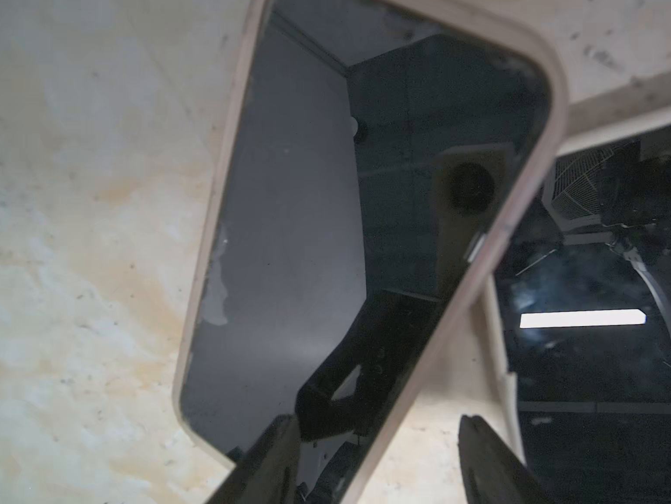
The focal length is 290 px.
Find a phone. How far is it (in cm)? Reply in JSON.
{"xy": [303, 346], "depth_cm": 10.0}
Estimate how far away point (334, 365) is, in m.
0.099
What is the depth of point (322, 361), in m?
0.100
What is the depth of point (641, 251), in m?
0.073
